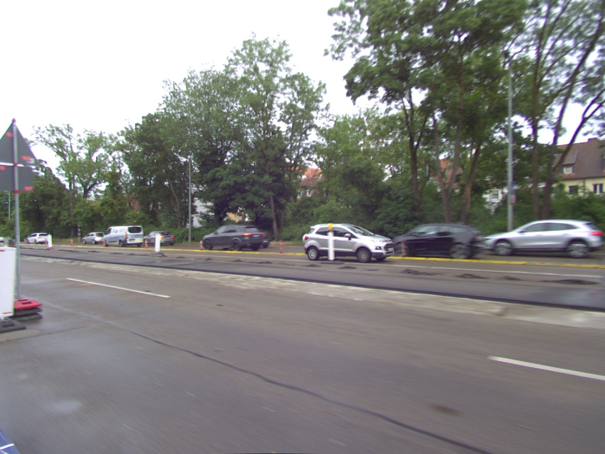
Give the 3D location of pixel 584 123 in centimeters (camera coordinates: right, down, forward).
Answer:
(1503, -538, 2133)

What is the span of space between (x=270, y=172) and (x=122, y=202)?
2656cm

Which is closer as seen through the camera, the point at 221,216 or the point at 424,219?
the point at 424,219

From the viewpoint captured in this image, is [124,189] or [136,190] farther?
[124,189]

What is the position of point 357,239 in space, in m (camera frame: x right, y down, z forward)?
(2.30, 0.50, 16.19)

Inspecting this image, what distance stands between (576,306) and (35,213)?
76.9 m

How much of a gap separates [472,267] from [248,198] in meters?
21.1

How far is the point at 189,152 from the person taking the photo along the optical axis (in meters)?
32.7

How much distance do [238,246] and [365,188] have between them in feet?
31.8

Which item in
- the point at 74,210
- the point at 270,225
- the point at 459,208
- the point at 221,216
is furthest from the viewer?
the point at 74,210

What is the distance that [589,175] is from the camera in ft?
169

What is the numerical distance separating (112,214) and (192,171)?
548 inches

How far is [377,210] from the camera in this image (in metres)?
28.4

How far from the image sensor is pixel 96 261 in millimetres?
19963

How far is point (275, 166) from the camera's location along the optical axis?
1271 inches

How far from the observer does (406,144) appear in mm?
27898

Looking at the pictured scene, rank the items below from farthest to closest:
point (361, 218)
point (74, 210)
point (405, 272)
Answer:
point (74, 210)
point (361, 218)
point (405, 272)

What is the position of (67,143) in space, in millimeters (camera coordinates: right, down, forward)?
(-34341, -11831, 52699)

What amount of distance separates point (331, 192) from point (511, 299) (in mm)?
30937

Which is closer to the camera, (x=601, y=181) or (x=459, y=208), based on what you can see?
(x=459, y=208)

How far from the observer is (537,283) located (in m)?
9.73

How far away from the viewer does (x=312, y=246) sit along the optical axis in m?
17.1

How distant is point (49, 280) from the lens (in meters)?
11.9
